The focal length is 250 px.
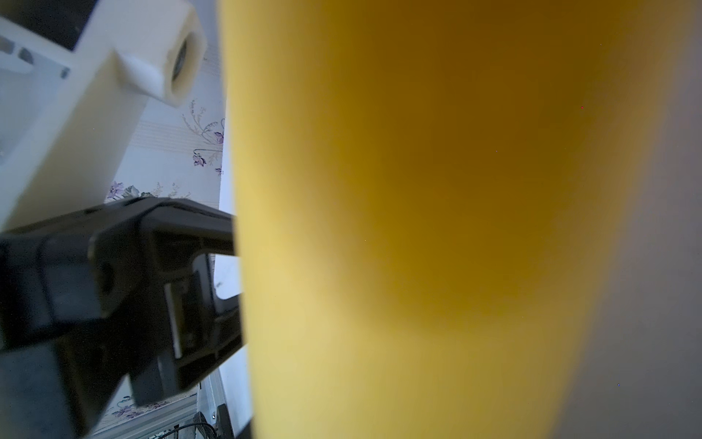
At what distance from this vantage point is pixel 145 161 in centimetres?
37.8

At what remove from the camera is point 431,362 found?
0.086 m

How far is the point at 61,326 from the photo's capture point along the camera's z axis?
0.206ft

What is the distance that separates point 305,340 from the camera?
8.3 cm

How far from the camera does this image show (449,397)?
83mm

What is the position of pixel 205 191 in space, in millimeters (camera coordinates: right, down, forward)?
(-266, -43, 442)

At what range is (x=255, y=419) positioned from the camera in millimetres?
75

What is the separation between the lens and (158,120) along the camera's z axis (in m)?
0.367

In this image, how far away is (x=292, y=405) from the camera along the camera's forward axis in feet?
0.285

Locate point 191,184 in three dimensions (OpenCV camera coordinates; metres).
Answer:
(-0.281, -0.054, 0.425)

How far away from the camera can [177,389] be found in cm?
8.4
